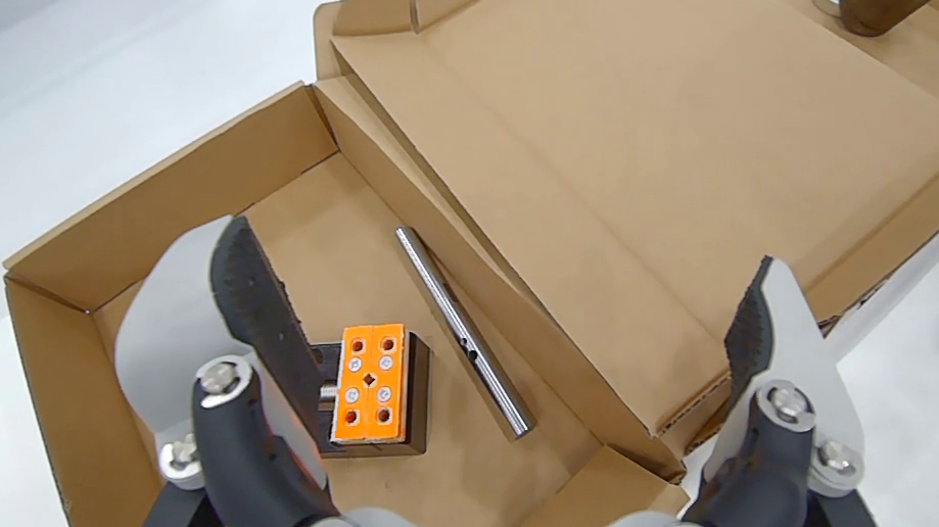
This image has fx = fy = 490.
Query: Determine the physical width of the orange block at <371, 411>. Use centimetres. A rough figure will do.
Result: Close to 3cm.
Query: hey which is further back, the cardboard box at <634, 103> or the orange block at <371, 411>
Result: The cardboard box lies farther out.
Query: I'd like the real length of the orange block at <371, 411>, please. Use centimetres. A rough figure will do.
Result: It's about 6cm long.
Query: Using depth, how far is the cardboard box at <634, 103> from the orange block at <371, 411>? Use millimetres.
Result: Straight line: 230mm.
